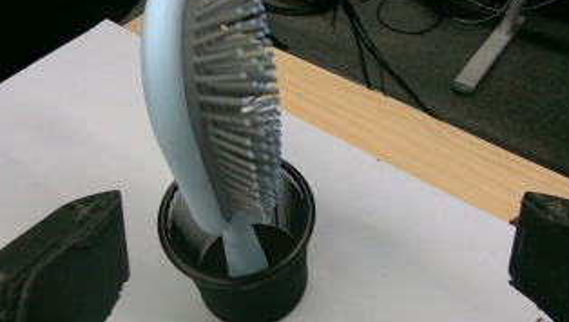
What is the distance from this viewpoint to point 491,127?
1250 millimetres

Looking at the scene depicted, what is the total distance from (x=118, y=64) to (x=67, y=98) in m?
0.07

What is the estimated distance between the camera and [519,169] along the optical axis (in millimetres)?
381

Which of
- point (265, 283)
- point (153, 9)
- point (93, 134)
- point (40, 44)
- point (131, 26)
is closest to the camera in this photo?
point (153, 9)

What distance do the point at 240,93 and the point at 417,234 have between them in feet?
0.78

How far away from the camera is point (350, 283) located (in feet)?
0.97

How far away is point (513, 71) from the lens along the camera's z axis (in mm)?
1401

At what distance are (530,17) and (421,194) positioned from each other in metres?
1.63

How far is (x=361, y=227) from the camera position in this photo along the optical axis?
325mm

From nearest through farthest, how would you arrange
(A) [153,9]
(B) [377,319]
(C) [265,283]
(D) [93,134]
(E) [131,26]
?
(A) [153,9], (C) [265,283], (B) [377,319], (D) [93,134], (E) [131,26]

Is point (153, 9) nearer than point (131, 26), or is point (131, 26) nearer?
point (153, 9)

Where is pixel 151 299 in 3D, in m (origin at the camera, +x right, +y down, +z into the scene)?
(-0.101, 0.105, 0.292)

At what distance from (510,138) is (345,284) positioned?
114.5 centimetres

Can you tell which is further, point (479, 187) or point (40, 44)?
point (40, 44)

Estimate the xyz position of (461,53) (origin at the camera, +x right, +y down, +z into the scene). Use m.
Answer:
(0.650, -0.396, 1.466)

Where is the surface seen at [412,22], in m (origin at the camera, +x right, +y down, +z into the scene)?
(0.506, -0.547, 1.583)

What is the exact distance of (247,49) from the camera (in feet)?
0.43

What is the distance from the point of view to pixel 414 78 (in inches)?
54.79

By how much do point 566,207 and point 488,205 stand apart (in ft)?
1.02

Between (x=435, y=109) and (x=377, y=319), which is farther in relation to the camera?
(x=435, y=109)

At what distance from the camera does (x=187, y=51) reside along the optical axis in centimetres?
12.2

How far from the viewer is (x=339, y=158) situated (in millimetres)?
369

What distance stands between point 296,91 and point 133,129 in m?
0.18
